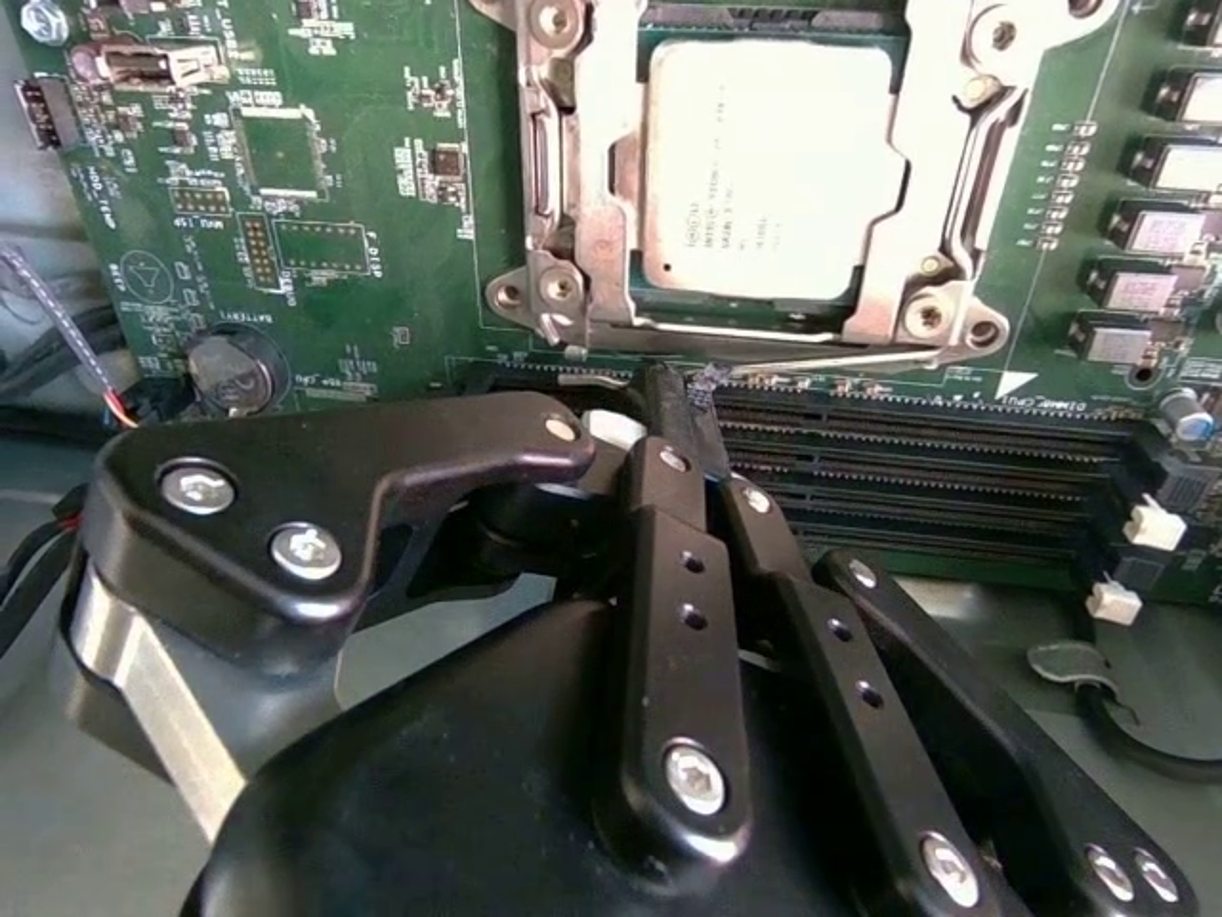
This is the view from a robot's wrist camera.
Prompt: Compared to 2 cm, is the cpu wider? True or false?
Response: True

Prompt: Tell me the distance from the camera to the thin lever. [cm] Tell me briefly.
Response: About 14.6 cm from the camera.

Prompt: Tell me how far into the scene the cover sits, measured from the camera. [cm] Tell me briefly.
Response: Looks like 13.5 cm.

